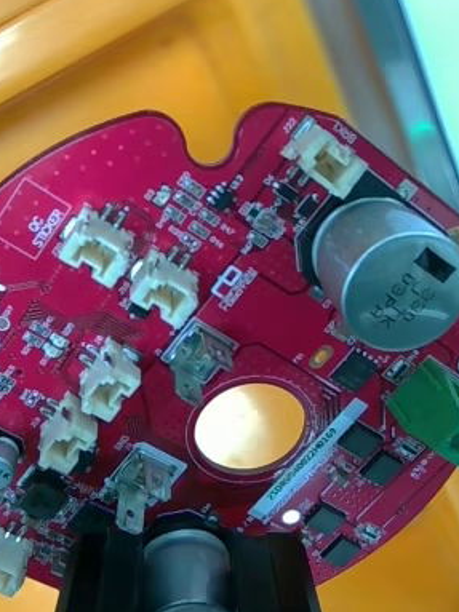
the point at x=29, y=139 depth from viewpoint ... 21 cm
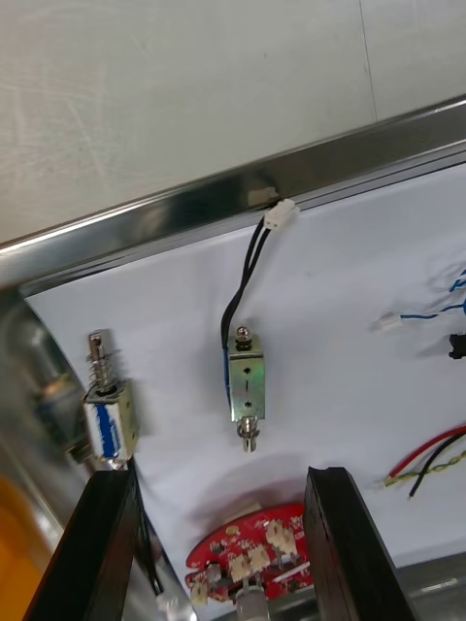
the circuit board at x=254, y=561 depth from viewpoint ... 18 cm
